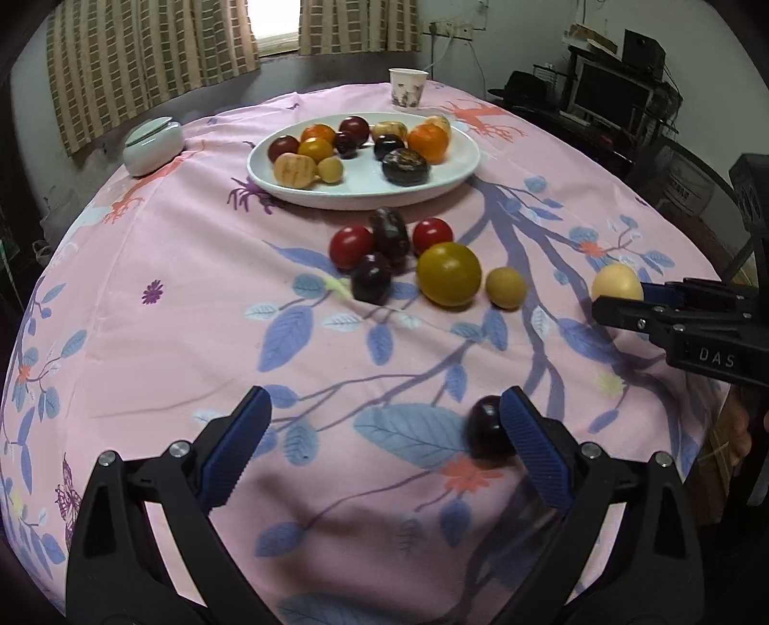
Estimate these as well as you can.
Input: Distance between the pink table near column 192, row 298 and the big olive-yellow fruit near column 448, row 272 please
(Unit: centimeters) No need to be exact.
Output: Around 18 cm, point to point.
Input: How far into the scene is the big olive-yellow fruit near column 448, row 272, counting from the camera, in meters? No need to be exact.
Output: 0.16 m.
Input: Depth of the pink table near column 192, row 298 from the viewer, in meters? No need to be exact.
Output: Estimated at 0.19 m.
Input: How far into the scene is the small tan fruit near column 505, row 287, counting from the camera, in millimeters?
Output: That's 170 mm.
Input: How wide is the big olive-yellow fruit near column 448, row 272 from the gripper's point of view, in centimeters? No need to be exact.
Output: About 4 cm.
